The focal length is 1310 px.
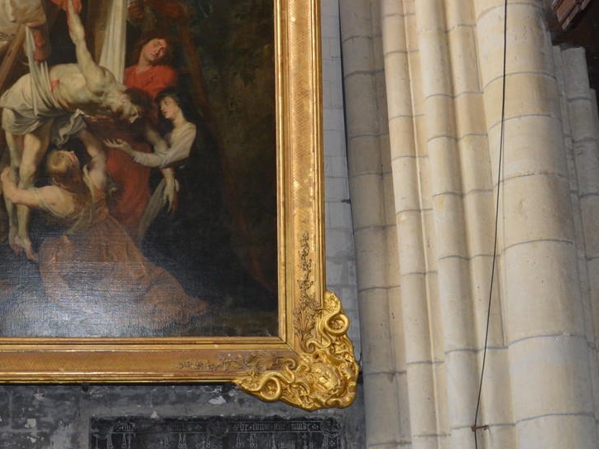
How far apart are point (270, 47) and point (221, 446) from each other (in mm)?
2488

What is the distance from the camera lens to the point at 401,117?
7733 millimetres

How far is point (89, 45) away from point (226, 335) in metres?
1.95

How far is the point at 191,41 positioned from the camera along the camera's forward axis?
8.09 metres

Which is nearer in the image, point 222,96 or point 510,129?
point 510,129

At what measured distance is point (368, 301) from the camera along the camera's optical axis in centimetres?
810

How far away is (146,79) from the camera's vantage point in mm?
8024

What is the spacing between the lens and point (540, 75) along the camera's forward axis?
6.84 metres

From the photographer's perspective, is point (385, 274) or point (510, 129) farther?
point (385, 274)

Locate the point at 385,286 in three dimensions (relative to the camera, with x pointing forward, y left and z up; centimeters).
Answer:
(810, -52, -38)

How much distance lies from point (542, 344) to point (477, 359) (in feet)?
1.87

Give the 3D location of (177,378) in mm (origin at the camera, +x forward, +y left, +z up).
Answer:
(7708, 723, -912)

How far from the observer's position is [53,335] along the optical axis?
7.62 metres

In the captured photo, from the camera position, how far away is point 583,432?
20.6 feet

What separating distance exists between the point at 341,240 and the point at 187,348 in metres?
1.40

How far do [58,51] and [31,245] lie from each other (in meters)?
1.20

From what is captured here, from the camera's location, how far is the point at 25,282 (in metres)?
7.68

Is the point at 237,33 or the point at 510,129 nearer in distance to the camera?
the point at 510,129

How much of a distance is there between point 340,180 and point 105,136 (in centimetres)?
165

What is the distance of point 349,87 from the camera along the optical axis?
8502 mm

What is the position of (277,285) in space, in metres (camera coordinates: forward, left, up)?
(7.92, 0.14, -0.37)
